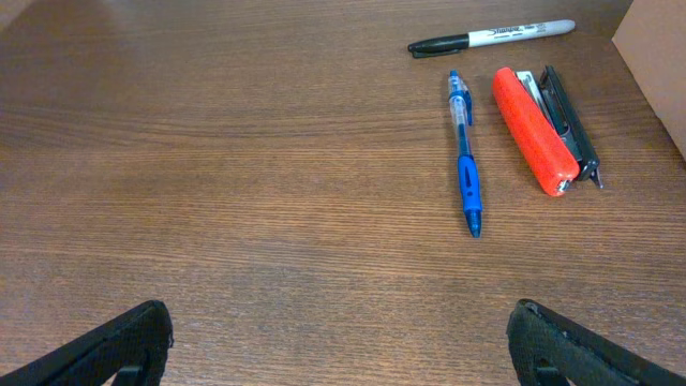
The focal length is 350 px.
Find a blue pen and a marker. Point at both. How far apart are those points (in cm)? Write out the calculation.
Blue pen: pixel (461, 98), depth ≈ 25.9 cm
Marker: pixel (448, 44), depth ≈ 29.5 cm
Difference across the image ≈ 5.6 cm
Depth difference = 29.5 − 25.9 = 3.6 cm
Distance = √(difference across the image² + depth difference²) = √(5.6² + 3.6²) = 6.7 cm
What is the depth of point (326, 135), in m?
0.27
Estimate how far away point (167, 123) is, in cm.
30.9
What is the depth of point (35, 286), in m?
0.24
